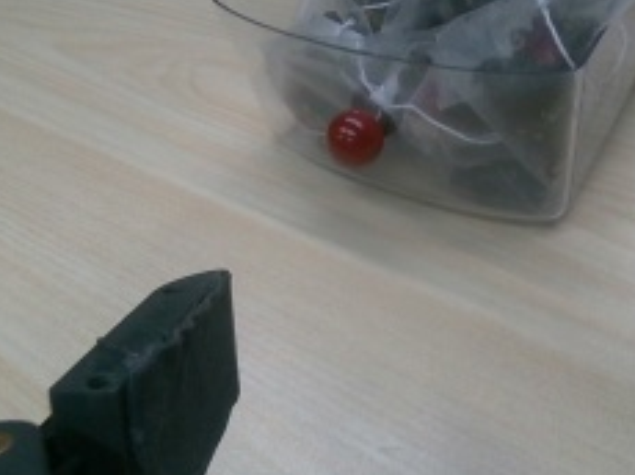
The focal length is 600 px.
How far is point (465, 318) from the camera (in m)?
0.170
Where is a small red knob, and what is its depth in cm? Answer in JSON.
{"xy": [357, 133], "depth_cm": 17.5}
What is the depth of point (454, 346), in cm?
16.3
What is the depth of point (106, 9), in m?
0.339
